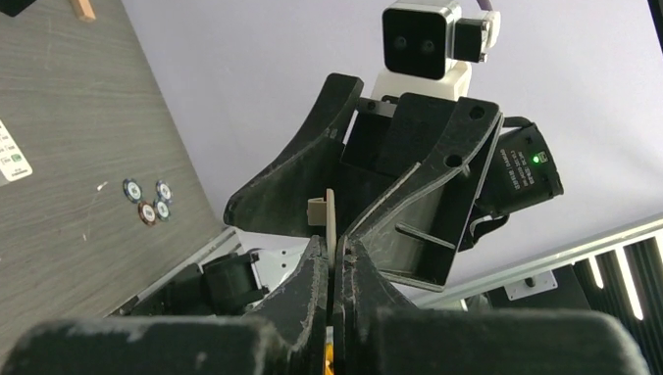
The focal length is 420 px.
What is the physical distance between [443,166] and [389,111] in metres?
0.070

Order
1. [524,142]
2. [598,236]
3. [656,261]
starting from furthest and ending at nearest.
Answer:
[656,261] > [598,236] > [524,142]

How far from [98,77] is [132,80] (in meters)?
0.095

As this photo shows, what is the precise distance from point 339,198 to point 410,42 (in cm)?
10.4

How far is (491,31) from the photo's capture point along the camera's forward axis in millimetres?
243

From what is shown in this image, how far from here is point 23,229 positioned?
447 millimetres

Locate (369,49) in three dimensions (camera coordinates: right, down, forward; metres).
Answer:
(0.075, -0.271, 0.831)

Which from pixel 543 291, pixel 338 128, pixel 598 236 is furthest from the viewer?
pixel 543 291

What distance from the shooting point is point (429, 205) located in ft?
0.696

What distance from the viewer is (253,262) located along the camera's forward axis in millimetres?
588

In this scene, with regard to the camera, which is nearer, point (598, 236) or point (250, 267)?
point (250, 267)

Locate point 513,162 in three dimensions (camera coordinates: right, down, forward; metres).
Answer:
(0.123, -0.017, 0.281)

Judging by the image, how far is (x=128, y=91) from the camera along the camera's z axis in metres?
0.735

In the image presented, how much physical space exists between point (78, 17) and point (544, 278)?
1065 mm

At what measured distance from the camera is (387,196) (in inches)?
7.20

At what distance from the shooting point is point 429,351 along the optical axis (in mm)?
37

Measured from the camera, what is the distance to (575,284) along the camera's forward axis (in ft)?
3.161

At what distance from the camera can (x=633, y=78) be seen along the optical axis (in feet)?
2.598

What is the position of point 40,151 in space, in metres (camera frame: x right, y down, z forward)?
(-0.341, -0.043, 0.506)

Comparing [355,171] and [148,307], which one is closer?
[355,171]

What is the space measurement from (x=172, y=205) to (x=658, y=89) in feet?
3.066

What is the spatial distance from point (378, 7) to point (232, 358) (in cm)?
86.9

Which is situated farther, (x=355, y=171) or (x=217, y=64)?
(x=217, y=64)
